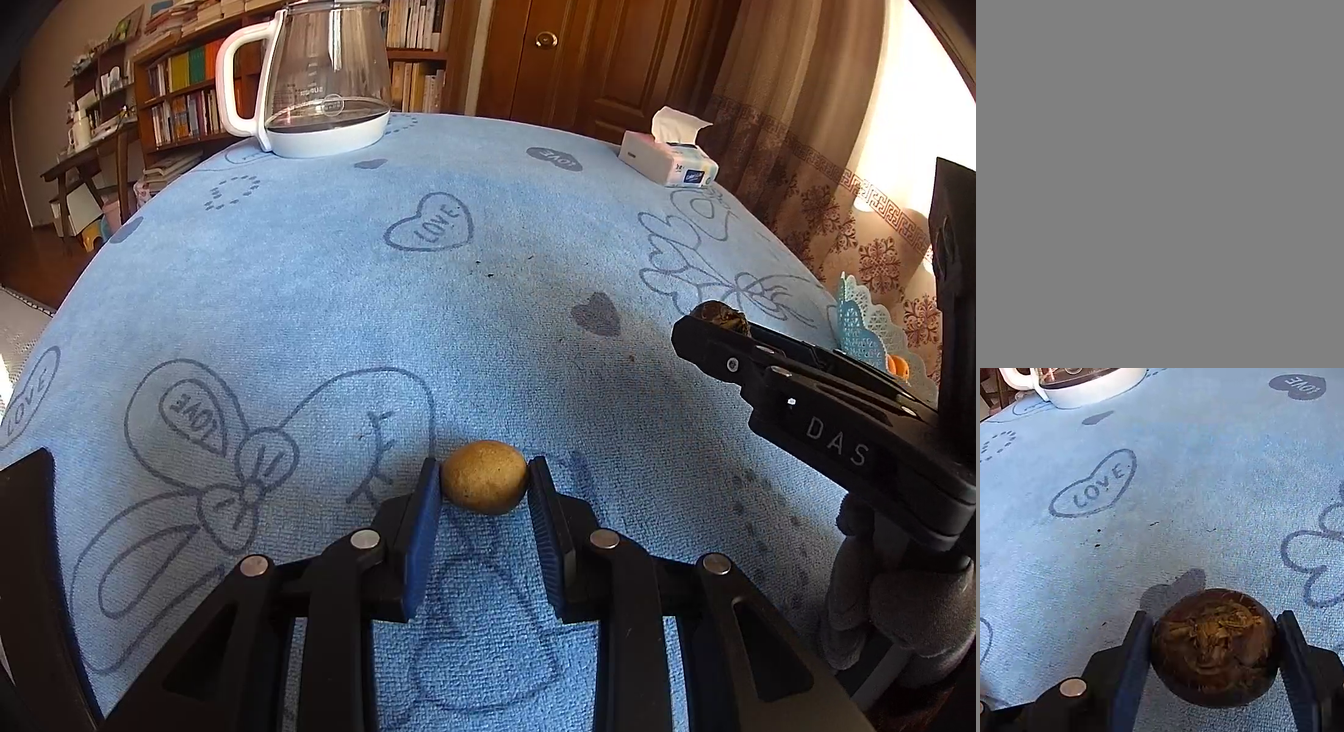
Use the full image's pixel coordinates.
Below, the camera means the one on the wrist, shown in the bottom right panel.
> What's the minimum gripper opening that fits around the round dark brown fruit located at (1213,646) in centimeters?
Approx. 4 centimeters
> How far from the camera would you say the round dark brown fruit located at (1213,646) is in centimeters?
Approx. 10 centimeters
